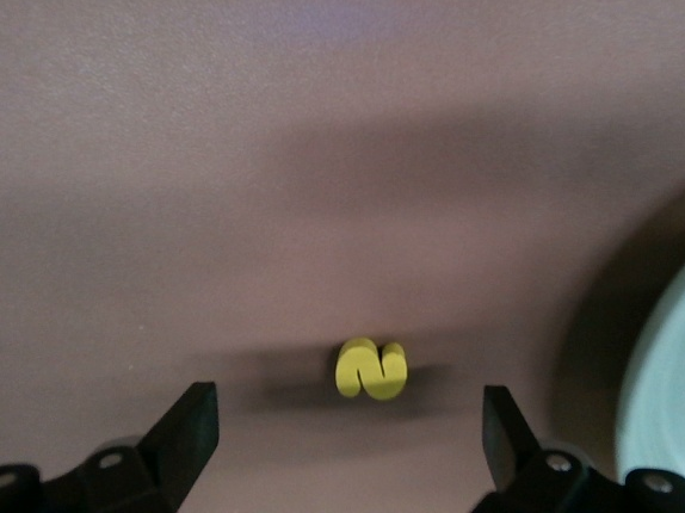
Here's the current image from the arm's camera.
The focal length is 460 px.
- Tell me which way, left or right, the TCP should go for the small yellow letter.
- Right
